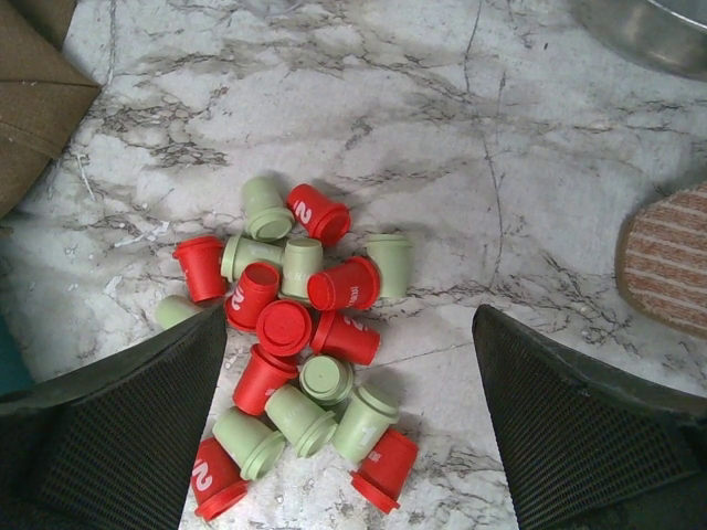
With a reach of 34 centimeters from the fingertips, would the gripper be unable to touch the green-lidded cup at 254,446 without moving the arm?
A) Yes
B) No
B)

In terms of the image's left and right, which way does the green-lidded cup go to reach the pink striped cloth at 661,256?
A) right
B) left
A)

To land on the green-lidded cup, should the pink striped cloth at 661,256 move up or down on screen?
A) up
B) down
B)

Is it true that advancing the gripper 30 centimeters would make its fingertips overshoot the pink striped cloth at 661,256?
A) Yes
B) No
A)

